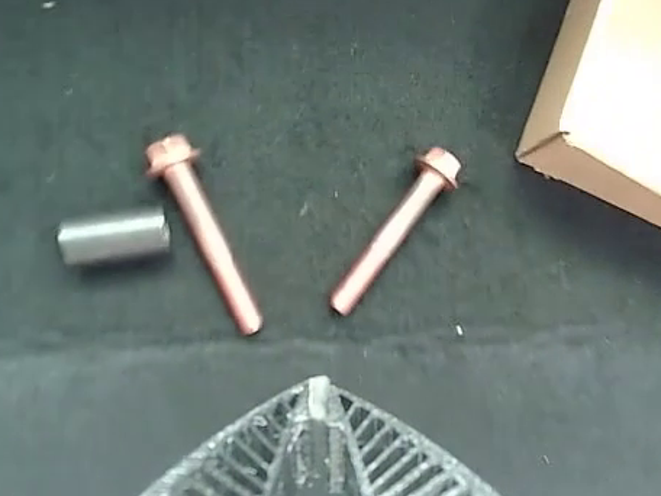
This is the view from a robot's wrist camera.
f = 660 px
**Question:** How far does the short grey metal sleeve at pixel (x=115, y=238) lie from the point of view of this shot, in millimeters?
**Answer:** 217mm

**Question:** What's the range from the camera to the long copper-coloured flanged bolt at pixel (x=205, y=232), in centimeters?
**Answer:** 22.1cm

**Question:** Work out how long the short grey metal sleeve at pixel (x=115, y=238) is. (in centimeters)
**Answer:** 3.5cm

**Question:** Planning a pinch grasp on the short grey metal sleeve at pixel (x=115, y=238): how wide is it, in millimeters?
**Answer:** 15mm

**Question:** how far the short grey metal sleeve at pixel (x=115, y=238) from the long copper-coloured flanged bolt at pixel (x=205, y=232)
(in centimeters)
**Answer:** 2.9cm

